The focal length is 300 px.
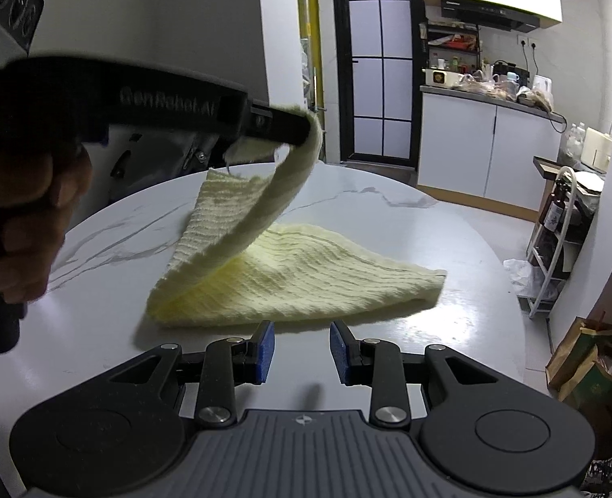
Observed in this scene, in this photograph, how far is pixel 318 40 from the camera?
2.066 metres

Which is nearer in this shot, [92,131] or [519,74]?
[92,131]

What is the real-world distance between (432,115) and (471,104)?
27.7cm

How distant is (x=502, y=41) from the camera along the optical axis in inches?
57.48

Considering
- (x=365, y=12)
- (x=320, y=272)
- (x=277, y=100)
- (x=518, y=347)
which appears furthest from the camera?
(x=365, y=12)

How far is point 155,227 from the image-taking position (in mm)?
344

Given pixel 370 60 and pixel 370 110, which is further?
pixel 370 110

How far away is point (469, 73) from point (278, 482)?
7.744 ft

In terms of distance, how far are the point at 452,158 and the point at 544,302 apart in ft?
3.693

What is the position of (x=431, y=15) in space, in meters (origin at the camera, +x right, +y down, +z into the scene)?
(0.950, -1.774, 1.608)

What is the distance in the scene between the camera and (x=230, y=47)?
0.745m

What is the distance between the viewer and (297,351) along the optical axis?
186 mm

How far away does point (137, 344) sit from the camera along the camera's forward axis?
190 mm

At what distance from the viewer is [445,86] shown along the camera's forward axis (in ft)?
5.098

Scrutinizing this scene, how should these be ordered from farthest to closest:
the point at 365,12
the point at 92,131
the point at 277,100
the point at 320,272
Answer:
the point at 365,12
the point at 277,100
the point at 320,272
the point at 92,131

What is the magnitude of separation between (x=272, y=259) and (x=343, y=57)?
247.2 centimetres

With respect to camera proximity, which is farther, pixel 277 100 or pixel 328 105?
pixel 328 105

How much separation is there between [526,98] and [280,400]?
211.1 cm

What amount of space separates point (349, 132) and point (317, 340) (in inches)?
101.59

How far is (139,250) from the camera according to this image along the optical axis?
0.985ft

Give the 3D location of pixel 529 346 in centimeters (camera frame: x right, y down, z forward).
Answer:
(92.2, 39.4, 93.1)

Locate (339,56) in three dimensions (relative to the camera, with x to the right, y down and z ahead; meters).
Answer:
(0.279, -1.594, 2.113)

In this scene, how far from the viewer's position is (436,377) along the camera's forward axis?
7.1 centimetres
